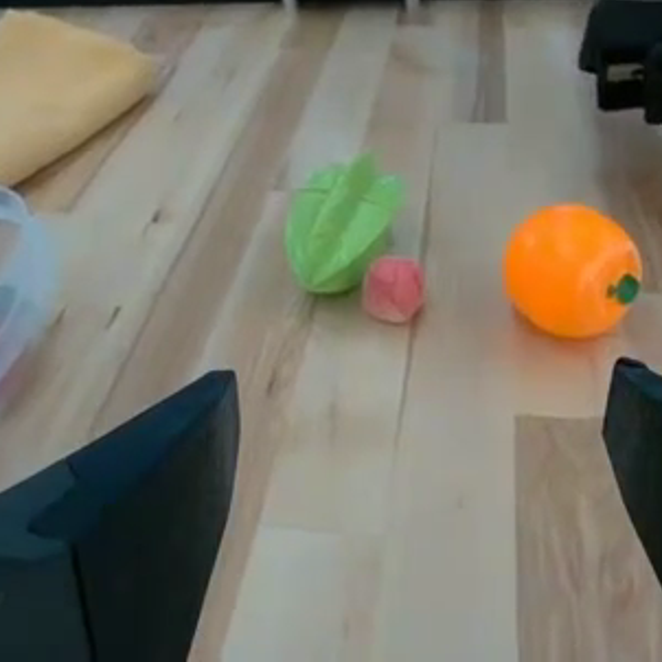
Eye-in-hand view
(1) The orange toy fruit located at (571,253) — how wide is it in reality? Round it. Reply in plain English.
Solution: Roughly 0.05m.
